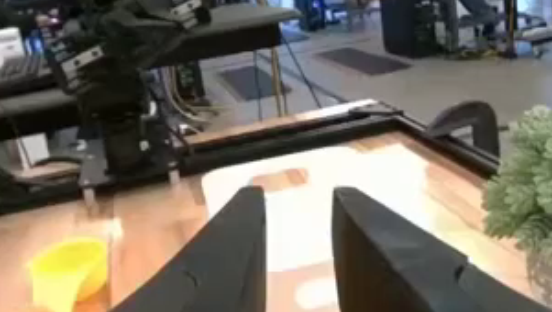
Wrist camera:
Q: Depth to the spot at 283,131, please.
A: I'd estimate 84.7 cm.
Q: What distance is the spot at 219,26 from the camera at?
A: I'd estimate 112.2 cm.
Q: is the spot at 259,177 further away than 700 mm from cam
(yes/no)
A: no
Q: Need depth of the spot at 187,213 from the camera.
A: I'd estimate 65.1 cm.
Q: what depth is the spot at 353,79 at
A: I'd say 452.8 cm.
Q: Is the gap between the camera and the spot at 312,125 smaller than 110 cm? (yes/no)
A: yes
